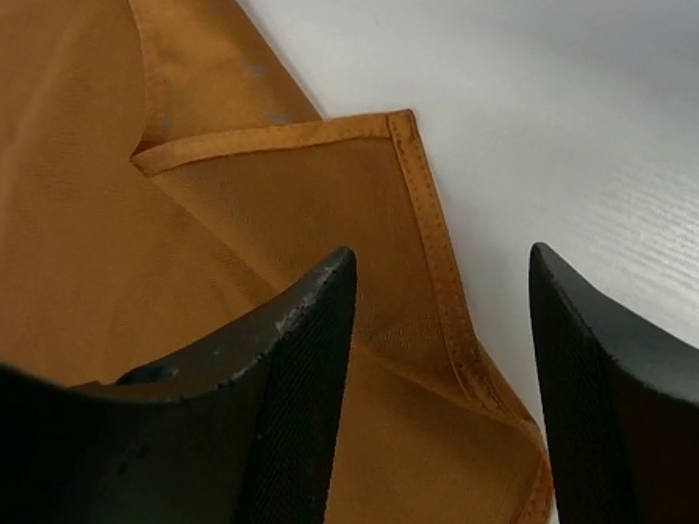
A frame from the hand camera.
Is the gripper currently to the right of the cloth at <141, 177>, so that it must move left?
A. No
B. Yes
B. Yes
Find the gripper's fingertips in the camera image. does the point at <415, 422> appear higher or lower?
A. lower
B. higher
A. lower
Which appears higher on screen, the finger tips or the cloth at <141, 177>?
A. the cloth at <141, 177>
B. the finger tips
A. the cloth at <141, 177>
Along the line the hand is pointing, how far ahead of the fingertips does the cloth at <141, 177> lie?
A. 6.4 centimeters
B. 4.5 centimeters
A. 6.4 centimeters
